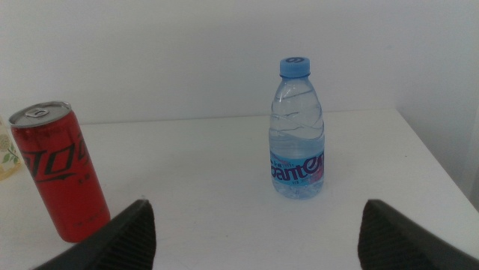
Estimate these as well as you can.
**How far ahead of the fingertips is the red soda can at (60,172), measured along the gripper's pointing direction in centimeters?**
Estimated 19.3 cm.

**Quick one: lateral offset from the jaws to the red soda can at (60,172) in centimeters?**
17.8 cm to the left, roughly.

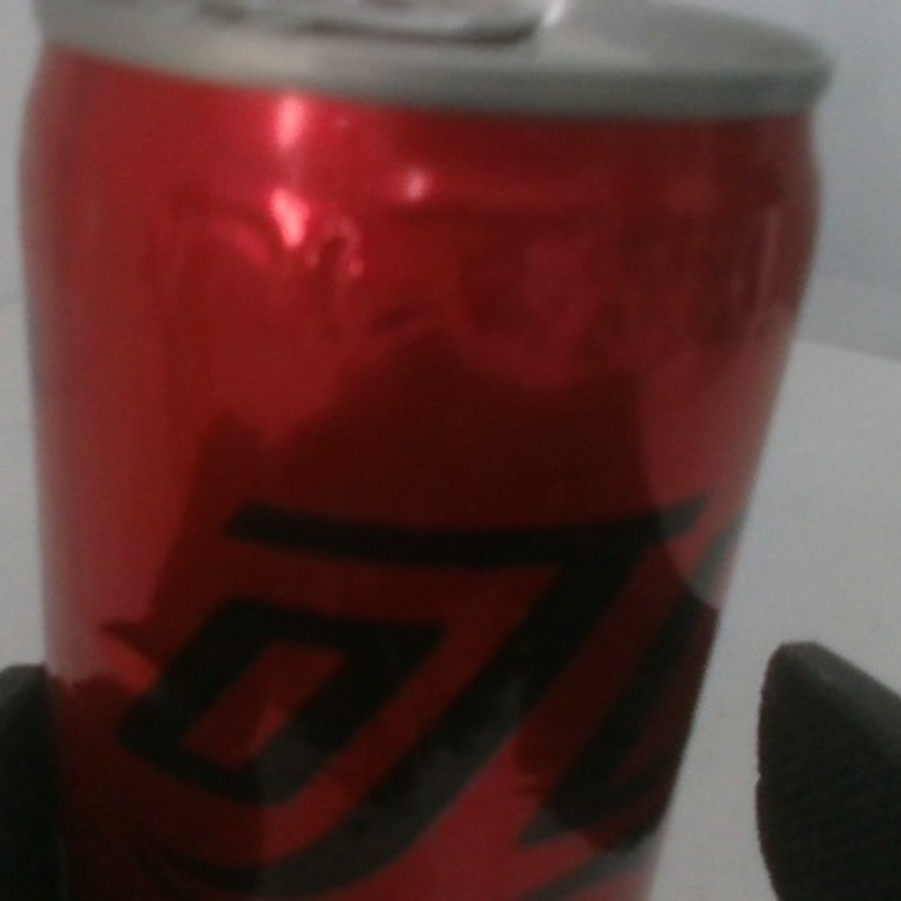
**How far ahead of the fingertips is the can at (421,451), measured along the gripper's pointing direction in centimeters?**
Estimated 10.2 cm.

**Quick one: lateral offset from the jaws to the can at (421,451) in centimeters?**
0.5 cm to the right, roughly.

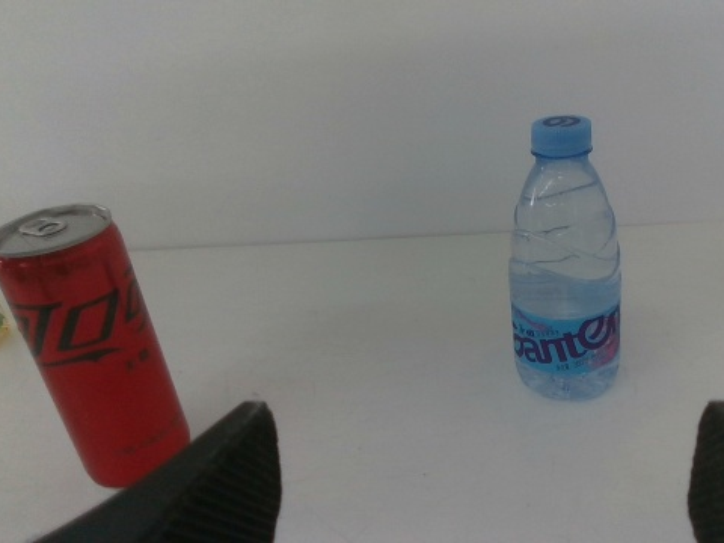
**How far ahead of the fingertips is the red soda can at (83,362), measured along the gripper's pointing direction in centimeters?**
Estimated 19.3 cm.

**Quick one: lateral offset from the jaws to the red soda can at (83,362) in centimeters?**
18.3 cm to the left, roughly.

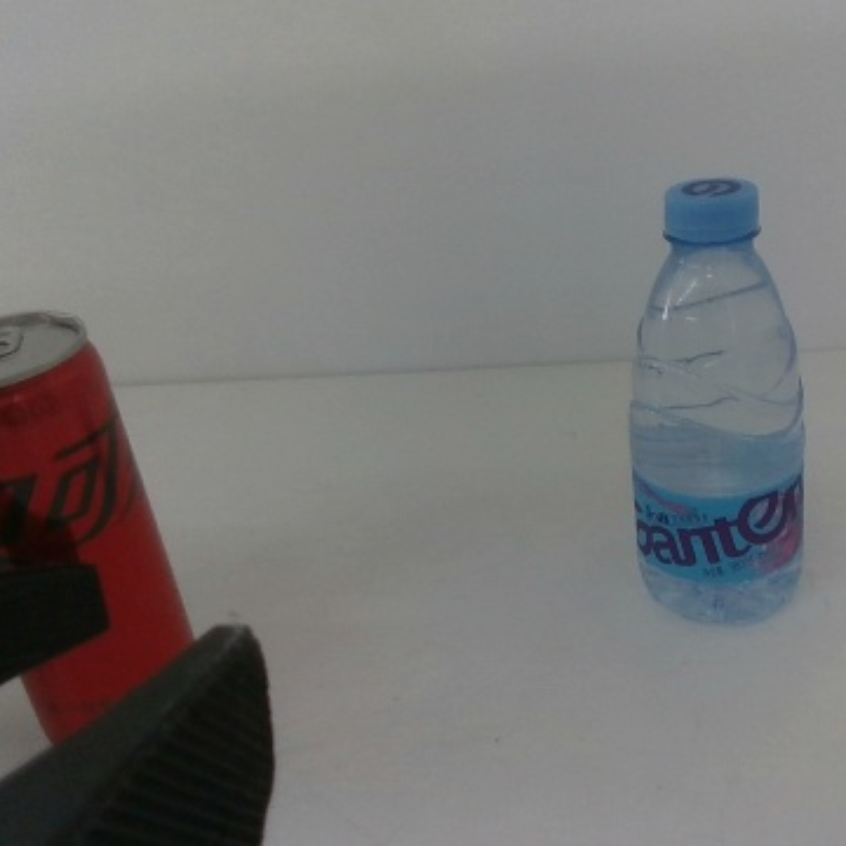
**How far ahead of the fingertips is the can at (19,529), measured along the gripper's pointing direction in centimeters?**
Estimated 16.2 cm.

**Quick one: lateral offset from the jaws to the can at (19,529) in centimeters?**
14.8 cm to the left, roughly.

